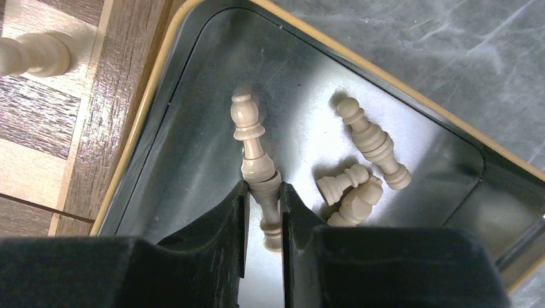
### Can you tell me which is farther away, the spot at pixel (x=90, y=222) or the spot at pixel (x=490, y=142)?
the spot at pixel (x=90, y=222)

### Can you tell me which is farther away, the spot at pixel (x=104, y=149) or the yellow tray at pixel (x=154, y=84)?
the spot at pixel (x=104, y=149)

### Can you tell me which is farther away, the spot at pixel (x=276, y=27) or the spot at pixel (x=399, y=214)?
the spot at pixel (x=399, y=214)

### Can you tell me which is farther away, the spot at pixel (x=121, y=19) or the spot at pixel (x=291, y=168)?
the spot at pixel (x=291, y=168)

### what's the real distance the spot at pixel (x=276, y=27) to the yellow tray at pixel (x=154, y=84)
around 2.8 inches

